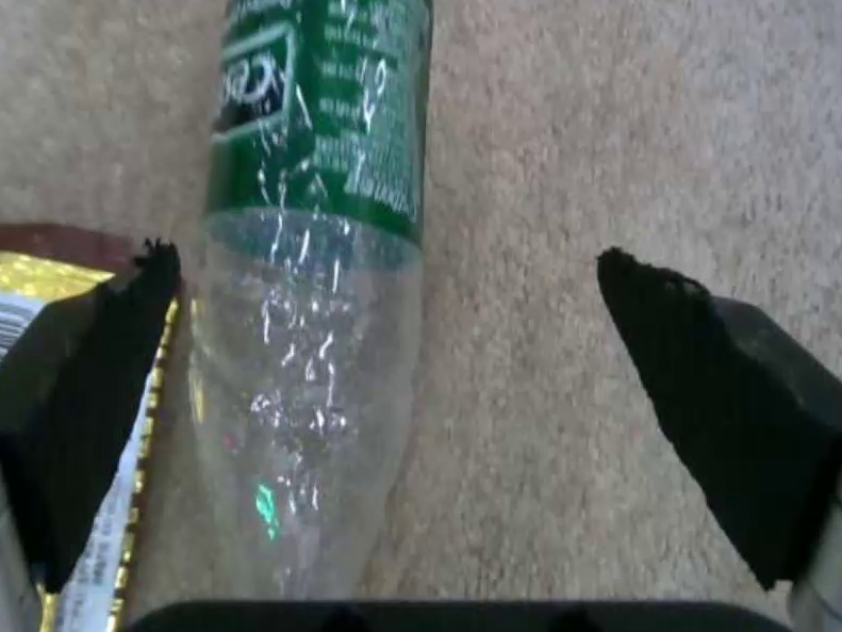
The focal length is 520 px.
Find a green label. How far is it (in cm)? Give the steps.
Position in the image: (326, 57)
Endpoints: (222, 67), (427, 91)
Apparent size = √((427 − 222)² + (91 − 67)²) = 206 px
True size ≈ 5.3 cm
Distance = focal length × true size ÷ apparent size = 520 × 5.3 ÷ 206 = 13.4 cm
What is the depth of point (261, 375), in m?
0.12
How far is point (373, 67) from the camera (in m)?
0.12
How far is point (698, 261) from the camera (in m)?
0.20
